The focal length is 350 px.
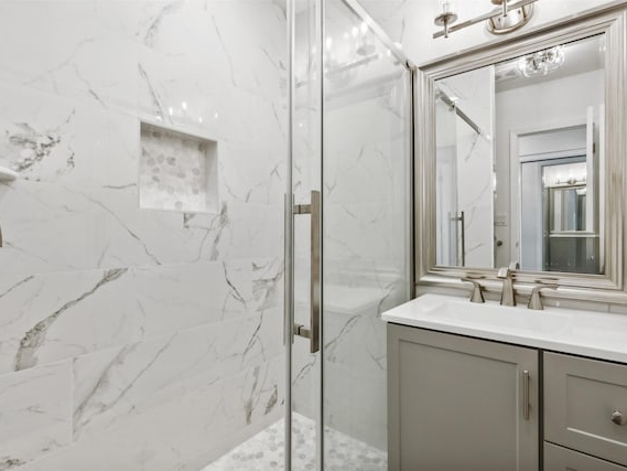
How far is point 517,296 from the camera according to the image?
1.40 m

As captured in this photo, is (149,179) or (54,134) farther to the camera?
(149,179)

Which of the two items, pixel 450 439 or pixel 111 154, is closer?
pixel 450 439

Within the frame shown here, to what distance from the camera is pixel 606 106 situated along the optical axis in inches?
48.8

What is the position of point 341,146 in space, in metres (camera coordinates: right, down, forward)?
(0.09, -0.28, 1.10)

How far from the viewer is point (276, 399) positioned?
213 cm

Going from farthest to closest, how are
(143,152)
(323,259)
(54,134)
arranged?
1. (143,152)
2. (54,134)
3. (323,259)

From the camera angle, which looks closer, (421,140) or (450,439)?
(450,439)

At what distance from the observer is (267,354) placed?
208cm

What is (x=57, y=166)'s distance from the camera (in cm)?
127

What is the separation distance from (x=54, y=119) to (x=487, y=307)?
5.71 feet

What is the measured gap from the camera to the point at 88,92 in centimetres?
134

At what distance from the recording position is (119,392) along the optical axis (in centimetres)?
142

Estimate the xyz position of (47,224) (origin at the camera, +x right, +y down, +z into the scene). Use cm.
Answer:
(-91, -4, 124)

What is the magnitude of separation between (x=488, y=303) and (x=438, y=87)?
0.98 metres

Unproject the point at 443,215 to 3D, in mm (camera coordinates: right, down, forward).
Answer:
(594, -90, 1600)

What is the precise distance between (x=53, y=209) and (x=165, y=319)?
623 mm

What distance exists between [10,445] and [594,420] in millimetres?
1732

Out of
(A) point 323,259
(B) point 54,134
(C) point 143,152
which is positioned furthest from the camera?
(C) point 143,152

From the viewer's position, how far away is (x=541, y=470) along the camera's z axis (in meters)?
0.97

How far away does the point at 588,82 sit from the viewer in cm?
127

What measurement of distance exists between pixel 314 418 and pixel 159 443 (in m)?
0.96

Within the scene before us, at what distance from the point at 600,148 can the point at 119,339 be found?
1.95 metres
